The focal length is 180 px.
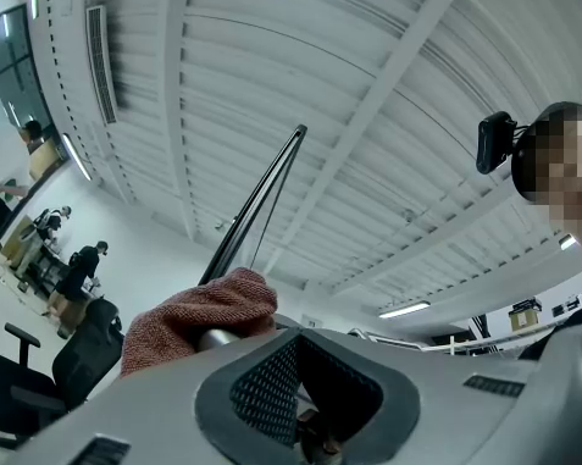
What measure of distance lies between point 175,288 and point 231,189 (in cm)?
221.8

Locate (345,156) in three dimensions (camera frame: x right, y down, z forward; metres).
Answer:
(0.436, -0.612, 1.382)

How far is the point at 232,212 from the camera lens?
2.747 meters

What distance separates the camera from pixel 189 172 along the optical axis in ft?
7.579

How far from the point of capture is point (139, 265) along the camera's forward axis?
299.3 cm

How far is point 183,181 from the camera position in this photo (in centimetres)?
234.4

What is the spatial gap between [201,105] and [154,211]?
10.049 feet

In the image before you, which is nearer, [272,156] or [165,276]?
[272,156]

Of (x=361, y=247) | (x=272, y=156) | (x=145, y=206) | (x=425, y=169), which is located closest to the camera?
(x=425, y=169)

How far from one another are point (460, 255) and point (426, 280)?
0.832m

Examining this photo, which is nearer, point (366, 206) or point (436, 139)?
point (436, 139)

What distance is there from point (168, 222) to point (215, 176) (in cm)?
216.1

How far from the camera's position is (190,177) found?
2.378 meters

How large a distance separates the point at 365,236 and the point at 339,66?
1.839 metres

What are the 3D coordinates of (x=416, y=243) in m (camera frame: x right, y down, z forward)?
(1.562, 0.138, 2.007)

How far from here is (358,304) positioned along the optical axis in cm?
393.5

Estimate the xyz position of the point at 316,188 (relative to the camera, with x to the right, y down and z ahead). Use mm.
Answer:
(244, -425, 1738)

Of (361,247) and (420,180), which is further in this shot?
(361,247)

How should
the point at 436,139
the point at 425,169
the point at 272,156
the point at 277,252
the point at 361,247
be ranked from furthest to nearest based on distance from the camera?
the point at 277,252 > the point at 361,247 > the point at 272,156 > the point at 425,169 > the point at 436,139

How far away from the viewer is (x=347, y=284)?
3322mm

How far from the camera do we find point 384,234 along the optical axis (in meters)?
2.095

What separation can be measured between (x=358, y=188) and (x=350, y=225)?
57.3 cm

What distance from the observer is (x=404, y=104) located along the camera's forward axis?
99.9 centimetres
